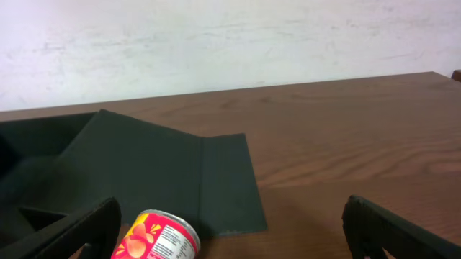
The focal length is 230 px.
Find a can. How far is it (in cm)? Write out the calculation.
Location: (160, 237)
Endpoints: (126, 234), (197, 234)
Size in the image = 197 - 126 = 71 px
True size: about 6.1 cm
Depth = focal length * true size / size in the image = 230 * 6.1 / 71 = 19.8 cm
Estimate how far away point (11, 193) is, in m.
0.35
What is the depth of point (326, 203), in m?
0.29
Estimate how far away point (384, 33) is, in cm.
56.3
